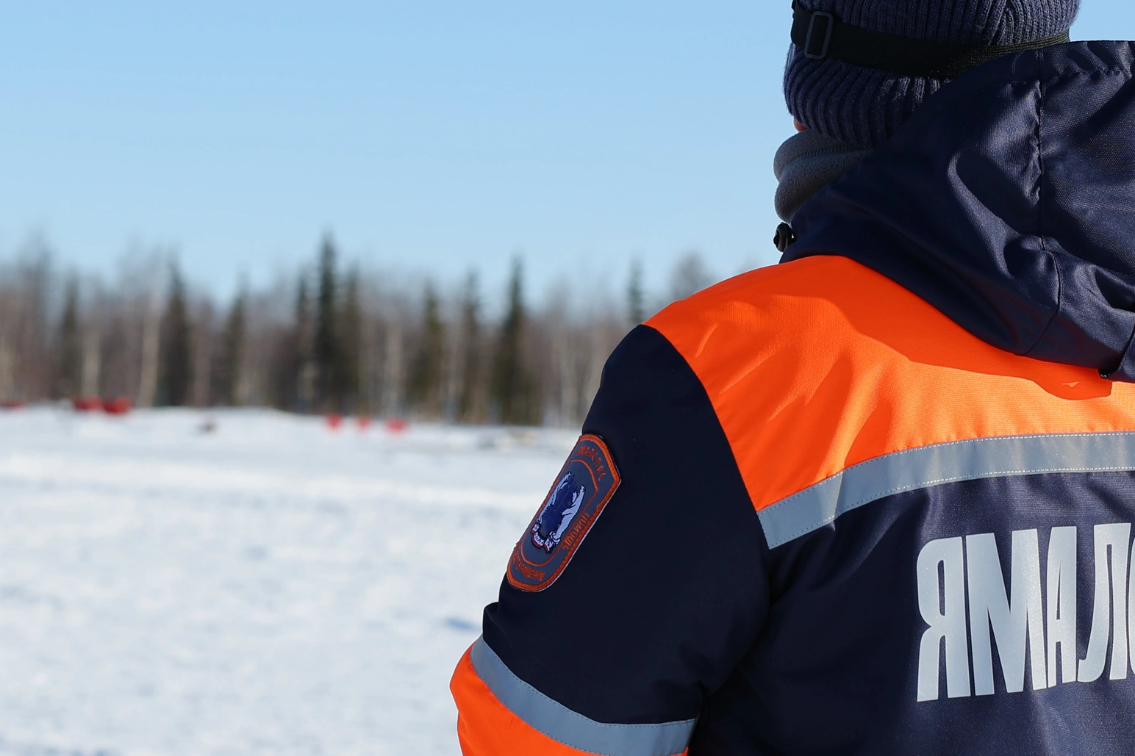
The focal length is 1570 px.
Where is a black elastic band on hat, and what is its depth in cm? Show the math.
Location: (895, 48)
Endpoints: (794, 35), (1067, 39)
Size in the image = sqrt((1067 - 794)^2 + (39 - 35)^2) = 273 px
True size: about 20.9 cm
Distance = focal length * true size / size in the image = 1570 * 20.9 / 273 = 120.2 cm
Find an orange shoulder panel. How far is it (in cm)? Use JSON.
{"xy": [943, 380], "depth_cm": 110.2}
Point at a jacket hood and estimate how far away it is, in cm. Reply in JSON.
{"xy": [1049, 207], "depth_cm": 110.7}
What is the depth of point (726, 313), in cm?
108.1
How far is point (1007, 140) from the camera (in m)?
1.102
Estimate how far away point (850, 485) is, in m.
1.076
